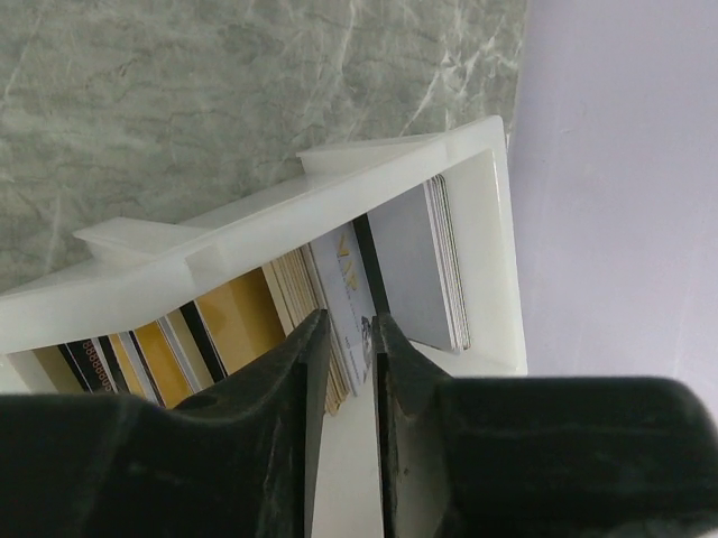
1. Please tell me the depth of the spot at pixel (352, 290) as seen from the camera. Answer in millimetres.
The camera is 198 millimetres from the spot at pixel (352, 290).
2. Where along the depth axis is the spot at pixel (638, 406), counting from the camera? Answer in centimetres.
Estimated at 3.3 centimetres.
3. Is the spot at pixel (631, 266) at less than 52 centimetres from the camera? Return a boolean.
True
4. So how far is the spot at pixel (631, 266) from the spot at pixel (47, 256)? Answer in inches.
That's roughly 13.5 inches.
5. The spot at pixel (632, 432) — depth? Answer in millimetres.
I'd say 31 millimetres.
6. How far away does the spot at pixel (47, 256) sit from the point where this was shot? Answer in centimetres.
About 13.5 centimetres from the camera.
